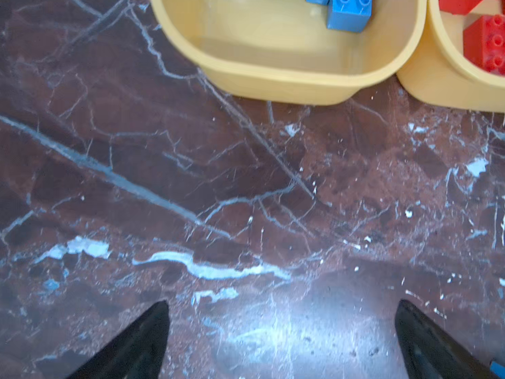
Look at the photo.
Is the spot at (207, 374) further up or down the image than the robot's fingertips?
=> down
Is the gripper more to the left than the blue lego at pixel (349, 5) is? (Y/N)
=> Y
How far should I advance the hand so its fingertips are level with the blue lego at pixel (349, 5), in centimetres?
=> 16.1 cm
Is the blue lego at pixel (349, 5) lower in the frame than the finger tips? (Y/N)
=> N
